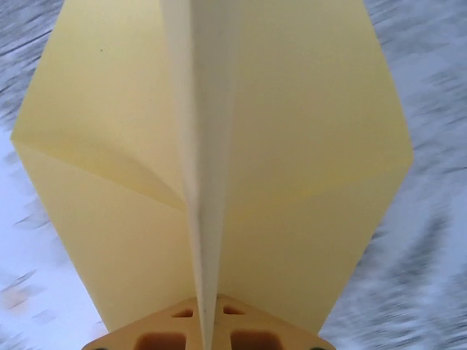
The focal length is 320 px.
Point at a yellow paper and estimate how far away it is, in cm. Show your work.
Location: (257, 175)
Endpoints: (32, 179), (401, 179)
Apparent span = 401 - 32 = 369 px
Physical span ≈ 8.9 cm
Depth = focal length × physical span / apparent span = 320 × 8.9 / 369 = 7.7 cm
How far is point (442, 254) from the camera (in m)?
0.106
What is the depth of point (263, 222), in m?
0.076
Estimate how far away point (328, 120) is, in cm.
7.6
